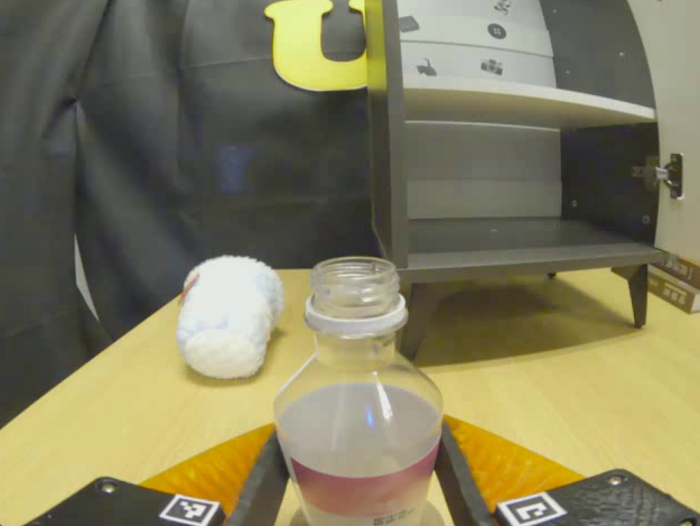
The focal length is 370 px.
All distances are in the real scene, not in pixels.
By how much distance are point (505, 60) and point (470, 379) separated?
63.7cm

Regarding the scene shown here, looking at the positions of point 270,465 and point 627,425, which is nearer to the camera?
point 270,465

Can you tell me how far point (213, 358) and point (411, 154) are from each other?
0.460m

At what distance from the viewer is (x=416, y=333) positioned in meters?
0.415

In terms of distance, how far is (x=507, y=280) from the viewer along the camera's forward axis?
0.646m

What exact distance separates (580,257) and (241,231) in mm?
679

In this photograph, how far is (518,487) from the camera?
80 mm

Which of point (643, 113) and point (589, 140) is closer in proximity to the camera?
point (643, 113)

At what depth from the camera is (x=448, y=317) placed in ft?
1.722

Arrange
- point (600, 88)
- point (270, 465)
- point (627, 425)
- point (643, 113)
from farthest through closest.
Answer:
1. point (600, 88)
2. point (643, 113)
3. point (627, 425)
4. point (270, 465)

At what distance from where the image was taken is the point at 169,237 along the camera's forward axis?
77.3 centimetres

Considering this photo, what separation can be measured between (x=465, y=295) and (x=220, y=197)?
569 mm

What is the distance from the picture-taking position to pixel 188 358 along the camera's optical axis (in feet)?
1.223

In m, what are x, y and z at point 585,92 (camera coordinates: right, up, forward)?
(0.415, 0.336, 0.462)

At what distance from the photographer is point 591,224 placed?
0.504 m

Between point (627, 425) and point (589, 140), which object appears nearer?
point (627, 425)

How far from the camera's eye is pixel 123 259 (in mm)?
761

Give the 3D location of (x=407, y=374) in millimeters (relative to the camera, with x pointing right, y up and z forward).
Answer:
(19, -43, 116)

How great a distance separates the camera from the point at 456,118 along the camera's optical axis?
1.638 feet

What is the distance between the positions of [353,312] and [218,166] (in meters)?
0.743

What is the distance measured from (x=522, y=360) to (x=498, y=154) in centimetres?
40.3

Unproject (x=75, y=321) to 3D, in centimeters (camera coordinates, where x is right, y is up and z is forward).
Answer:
(-64.3, -16.4, 64.8)

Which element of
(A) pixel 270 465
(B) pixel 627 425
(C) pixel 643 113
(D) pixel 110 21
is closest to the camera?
(A) pixel 270 465
